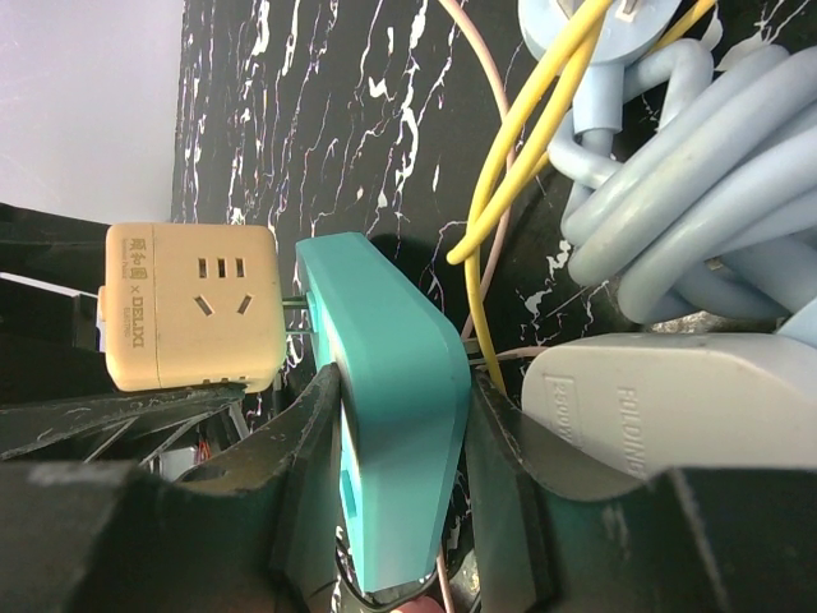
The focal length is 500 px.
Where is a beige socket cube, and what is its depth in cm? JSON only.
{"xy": [192, 312], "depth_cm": 16.8}
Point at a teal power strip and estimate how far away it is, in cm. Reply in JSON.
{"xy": [396, 348], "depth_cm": 12.4}
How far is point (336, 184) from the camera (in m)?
0.261
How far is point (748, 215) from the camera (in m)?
0.072
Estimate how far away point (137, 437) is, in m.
0.196
